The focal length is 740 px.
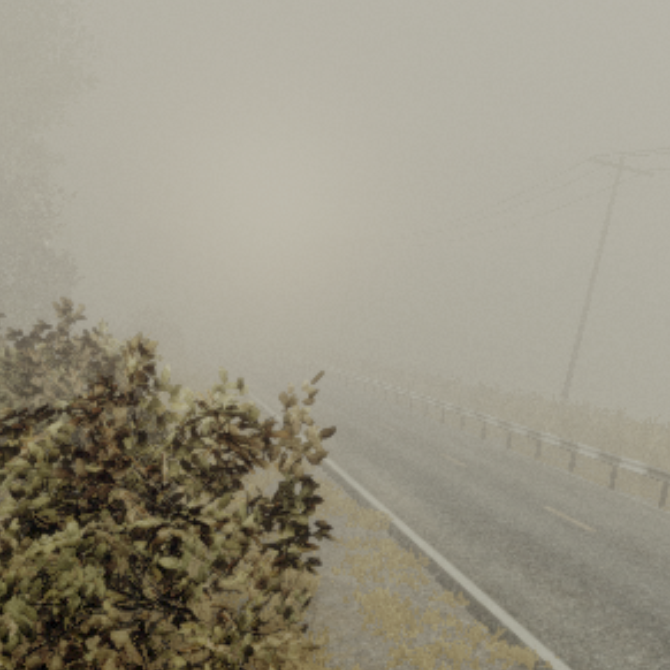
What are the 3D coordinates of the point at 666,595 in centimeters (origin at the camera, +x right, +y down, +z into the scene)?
(457, 361, 958)

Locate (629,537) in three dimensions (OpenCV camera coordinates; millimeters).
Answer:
(5330, 3719, 12754)

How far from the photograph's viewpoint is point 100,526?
4859 mm

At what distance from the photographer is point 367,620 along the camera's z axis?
26.6 feet

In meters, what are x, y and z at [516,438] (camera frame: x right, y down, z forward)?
(6.87, 4.08, 27.25)

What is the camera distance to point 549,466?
2125cm

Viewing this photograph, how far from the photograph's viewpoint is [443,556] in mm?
10661

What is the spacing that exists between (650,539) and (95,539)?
36.3ft

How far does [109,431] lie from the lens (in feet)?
16.9

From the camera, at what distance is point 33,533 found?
446cm

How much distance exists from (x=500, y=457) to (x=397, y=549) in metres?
11.4

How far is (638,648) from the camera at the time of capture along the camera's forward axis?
768cm

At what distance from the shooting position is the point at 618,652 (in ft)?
24.7

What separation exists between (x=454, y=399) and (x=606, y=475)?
13.4 meters
